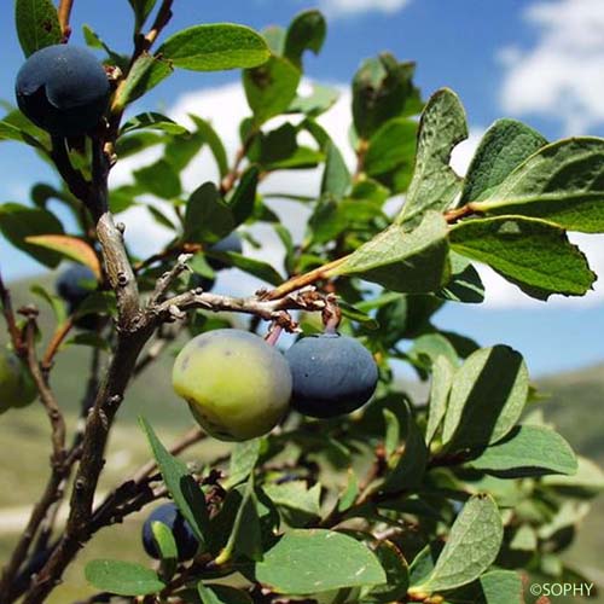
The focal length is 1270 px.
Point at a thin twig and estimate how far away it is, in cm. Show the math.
Position in the image: (243, 306)
Endpoints: (152, 308), (324, 306)
Apparent span = √((324 − 152)² + (308 − 306)²) = 172 px
Real span ≈ 1.3 cm
Depth = focal length × real span ÷ apparent span = 1270 × 1.3 ÷ 172 = 9.6 cm
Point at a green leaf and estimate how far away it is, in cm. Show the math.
Position in the image: (526, 254)
Endpoints: (453, 226), (593, 280)
Apparent span = √((593 − 453)² + (280 − 226)²) = 150 px
Real span ≈ 1.1 cm
Depth = focal length × real span ÷ apparent span = 1270 × 1.1 ÷ 150 = 9.3 cm
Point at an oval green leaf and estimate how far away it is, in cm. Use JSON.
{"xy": [318, 563], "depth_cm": 9.6}
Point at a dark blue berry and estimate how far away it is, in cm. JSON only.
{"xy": [63, 89], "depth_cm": 9.8}
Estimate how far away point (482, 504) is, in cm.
10.7
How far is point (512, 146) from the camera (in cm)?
10.0
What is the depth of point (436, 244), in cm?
8.8
